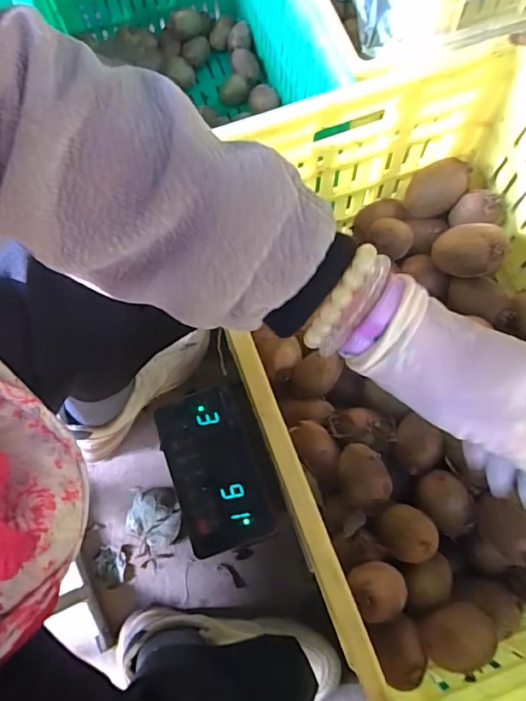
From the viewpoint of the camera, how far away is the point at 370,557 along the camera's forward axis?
0.415 m

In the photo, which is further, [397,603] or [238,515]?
[238,515]

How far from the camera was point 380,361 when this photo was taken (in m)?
0.236

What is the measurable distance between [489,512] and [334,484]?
13.5 cm

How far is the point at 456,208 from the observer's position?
54.0 centimetres

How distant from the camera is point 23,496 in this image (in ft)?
1.047

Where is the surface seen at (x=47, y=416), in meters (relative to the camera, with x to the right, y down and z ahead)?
(-0.148, 0.046, 0.340)

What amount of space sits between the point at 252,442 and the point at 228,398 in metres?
0.067

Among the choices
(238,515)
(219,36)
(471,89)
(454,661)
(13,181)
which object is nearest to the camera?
(13,181)

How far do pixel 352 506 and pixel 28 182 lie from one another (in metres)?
0.368

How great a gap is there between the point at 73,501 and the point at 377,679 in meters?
0.222

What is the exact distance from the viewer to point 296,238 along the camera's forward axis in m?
0.216

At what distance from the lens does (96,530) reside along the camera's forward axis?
674 millimetres

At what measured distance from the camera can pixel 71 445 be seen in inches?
13.66

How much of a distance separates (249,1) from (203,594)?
3.002ft

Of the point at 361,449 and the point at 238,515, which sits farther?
the point at 238,515

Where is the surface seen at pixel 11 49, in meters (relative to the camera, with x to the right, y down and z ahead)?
(-0.100, -0.120, 0.196)

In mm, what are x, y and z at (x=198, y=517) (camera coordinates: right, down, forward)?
(-78, 201, 594)

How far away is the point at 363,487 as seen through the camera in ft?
1.450

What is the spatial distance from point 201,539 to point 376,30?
66.8 cm

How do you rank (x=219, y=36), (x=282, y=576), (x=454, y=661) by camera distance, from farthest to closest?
(x=219, y=36) > (x=282, y=576) > (x=454, y=661)

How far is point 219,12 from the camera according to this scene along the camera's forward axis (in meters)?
0.901
